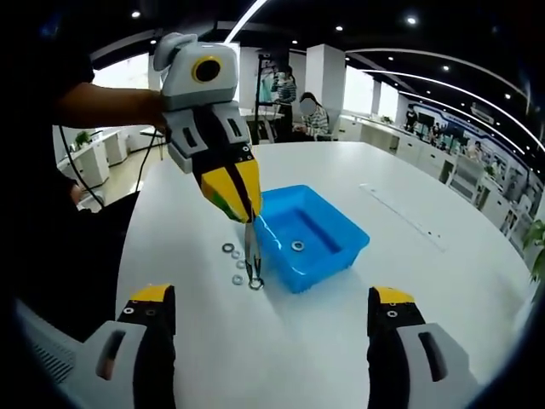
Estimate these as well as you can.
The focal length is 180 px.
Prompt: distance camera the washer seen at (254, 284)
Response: 21.5 cm

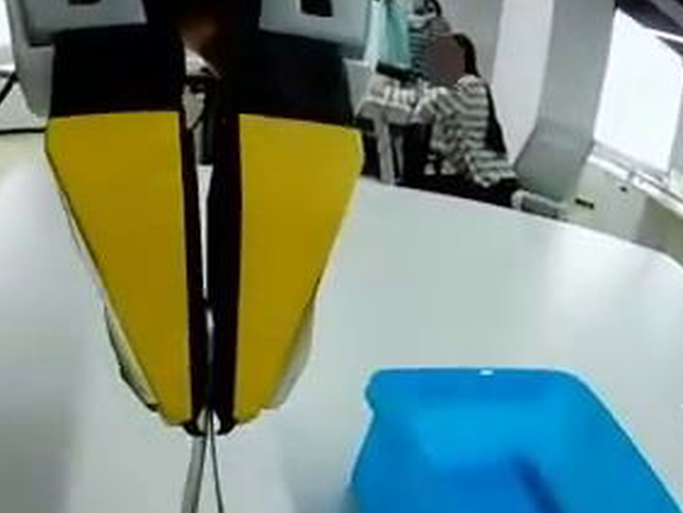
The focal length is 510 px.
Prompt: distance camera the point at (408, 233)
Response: 52.9 cm

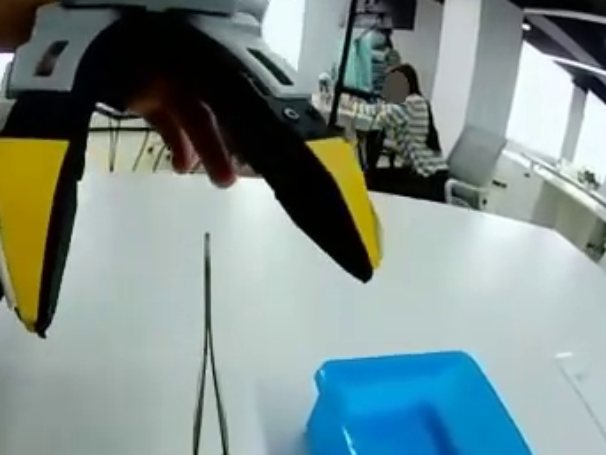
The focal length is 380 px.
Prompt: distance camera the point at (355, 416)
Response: 22.2 cm

